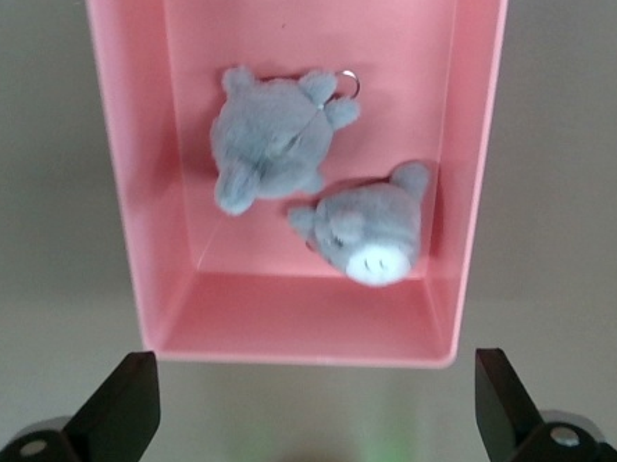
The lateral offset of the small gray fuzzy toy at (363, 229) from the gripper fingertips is 2.2 cm to the right.
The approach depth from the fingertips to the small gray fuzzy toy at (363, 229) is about 23.7 cm.
